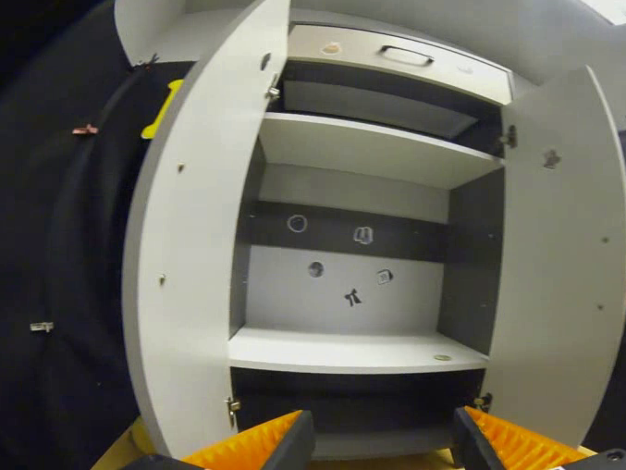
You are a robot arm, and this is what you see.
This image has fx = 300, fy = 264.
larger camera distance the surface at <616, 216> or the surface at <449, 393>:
The surface at <449, 393>.
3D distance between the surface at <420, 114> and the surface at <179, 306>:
69.6 centimetres.
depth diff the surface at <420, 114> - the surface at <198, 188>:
38.0 centimetres.
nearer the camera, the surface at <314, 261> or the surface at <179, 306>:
The surface at <179, 306>.
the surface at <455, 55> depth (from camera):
51.2 centimetres.
